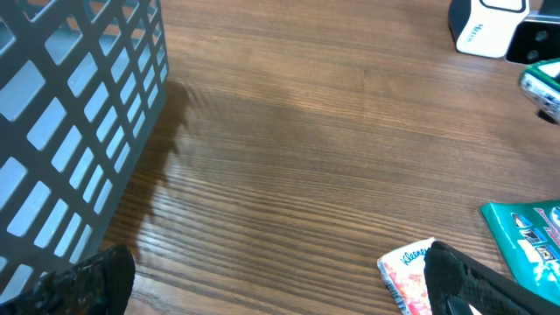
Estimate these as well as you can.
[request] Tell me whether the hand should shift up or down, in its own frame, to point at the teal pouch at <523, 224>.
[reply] Down
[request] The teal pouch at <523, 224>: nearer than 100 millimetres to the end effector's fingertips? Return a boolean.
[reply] False
